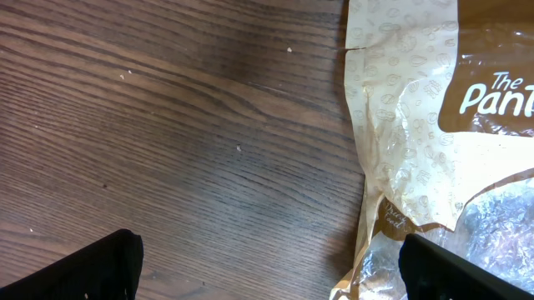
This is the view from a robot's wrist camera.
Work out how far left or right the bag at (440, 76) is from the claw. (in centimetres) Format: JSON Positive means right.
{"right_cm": 7.3}
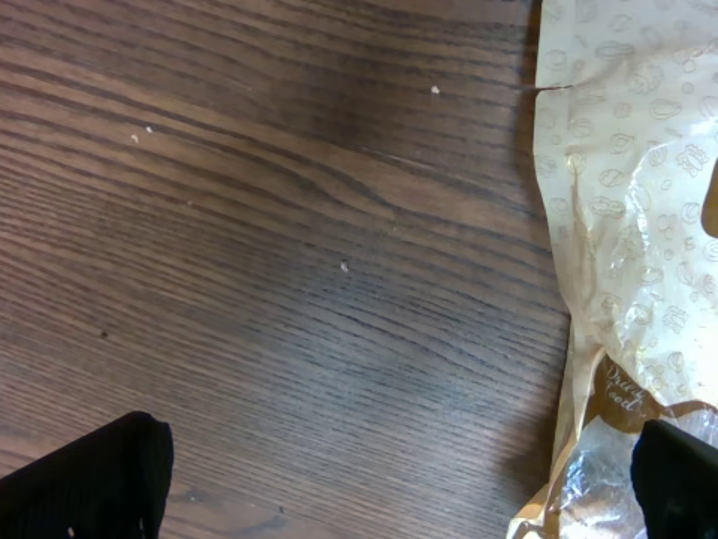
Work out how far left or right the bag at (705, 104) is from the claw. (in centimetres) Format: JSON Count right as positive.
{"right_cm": 7.1}
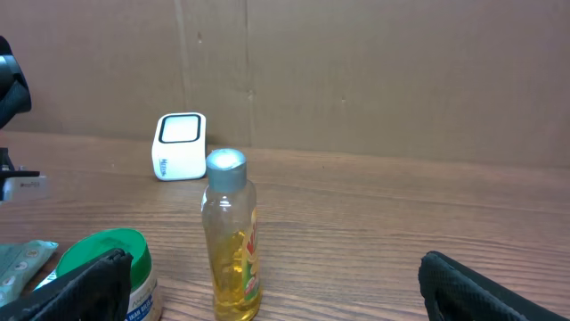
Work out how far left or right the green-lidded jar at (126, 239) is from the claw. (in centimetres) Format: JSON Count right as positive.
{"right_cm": -13.9}
